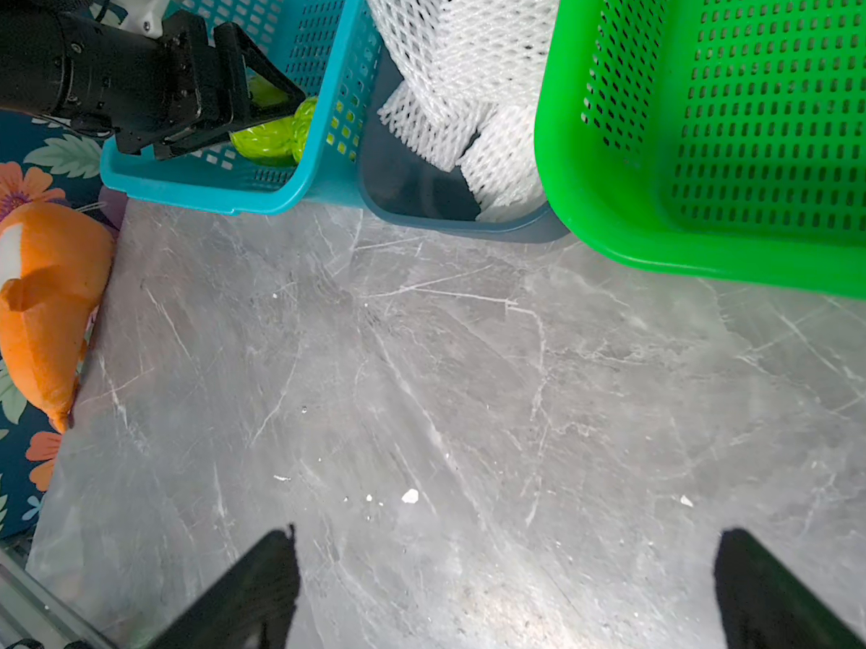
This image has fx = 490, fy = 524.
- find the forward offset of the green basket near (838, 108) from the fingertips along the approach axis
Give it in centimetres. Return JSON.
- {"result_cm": 20.6}
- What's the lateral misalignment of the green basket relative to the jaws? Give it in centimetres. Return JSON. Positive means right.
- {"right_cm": 18.0}
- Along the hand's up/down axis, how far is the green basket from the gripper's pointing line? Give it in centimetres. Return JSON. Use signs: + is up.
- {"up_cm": 4.9}
